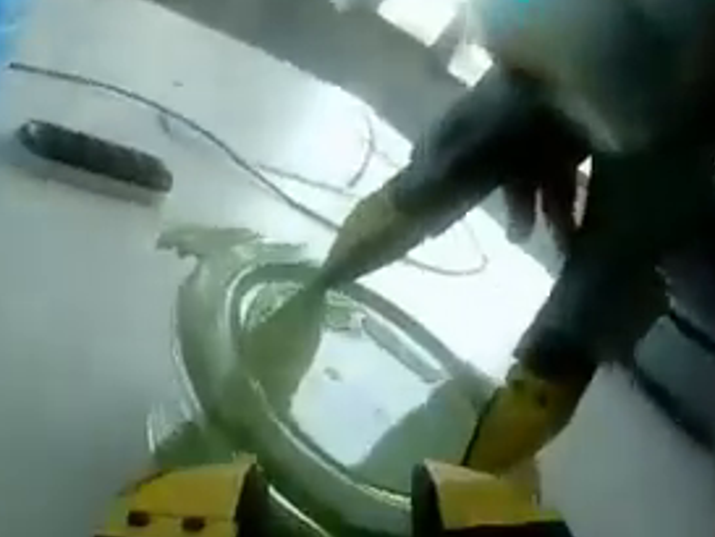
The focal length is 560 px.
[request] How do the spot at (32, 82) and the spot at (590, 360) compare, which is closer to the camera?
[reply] the spot at (590, 360)
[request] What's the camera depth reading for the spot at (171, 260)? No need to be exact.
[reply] roughly 329 mm
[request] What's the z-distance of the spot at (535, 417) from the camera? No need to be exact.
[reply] roughly 170 mm
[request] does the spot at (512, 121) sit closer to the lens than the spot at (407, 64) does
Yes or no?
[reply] yes
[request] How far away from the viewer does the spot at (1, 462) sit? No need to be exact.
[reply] roughly 157 mm
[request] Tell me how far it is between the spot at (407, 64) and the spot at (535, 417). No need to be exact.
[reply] roughly 1988 mm
